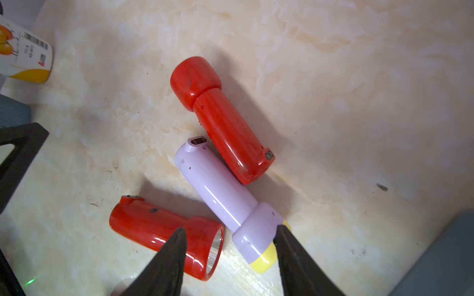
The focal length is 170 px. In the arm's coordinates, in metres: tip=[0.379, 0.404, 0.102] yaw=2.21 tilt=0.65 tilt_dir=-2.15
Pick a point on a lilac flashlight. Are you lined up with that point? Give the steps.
Lilac flashlight: pixel (252, 219)
Spot straight below the gripper: (245, 218)
Error right in the image ≈ 0.006 m
Error up in the image ≈ -0.001 m
Image right, in the arm's axes = (cos(yaw), sin(yaw)) = (cos(2.21), sin(2.21)) = (-0.597, 0.803)
Image up, in the arm's axes = (-sin(yaw), cos(yaw)) = (-0.803, -0.597)
Move = error right × image right + error up × image up = 0.006 × (-0.597, 0.803) + (-0.001) × (-0.803, -0.597) = (-0.003, 0.005) m
Target = tip + move = (0.379, 0.404) + (-0.003, 0.005) = (0.376, 0.409) m
Length of the move = √((-0.003)² + 0.005²) = 0.006 m
Lined up (within 0.02 m)? 0.006 < 0.02, so yes
